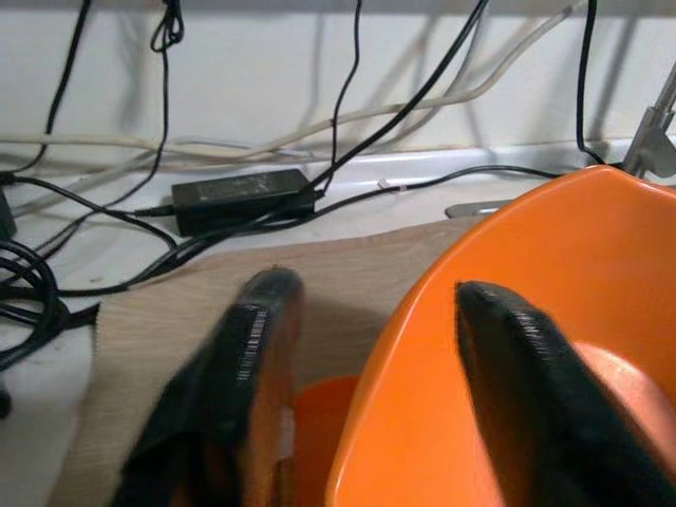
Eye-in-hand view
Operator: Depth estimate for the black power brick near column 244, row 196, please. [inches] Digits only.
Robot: 16.3
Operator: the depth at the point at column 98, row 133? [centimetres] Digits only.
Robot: 40.8
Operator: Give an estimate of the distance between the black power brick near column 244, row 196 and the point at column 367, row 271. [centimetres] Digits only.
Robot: 14.5
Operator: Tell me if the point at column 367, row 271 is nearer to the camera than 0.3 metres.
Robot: no
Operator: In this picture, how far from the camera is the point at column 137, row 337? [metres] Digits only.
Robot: 0.286
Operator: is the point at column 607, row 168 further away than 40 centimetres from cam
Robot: no
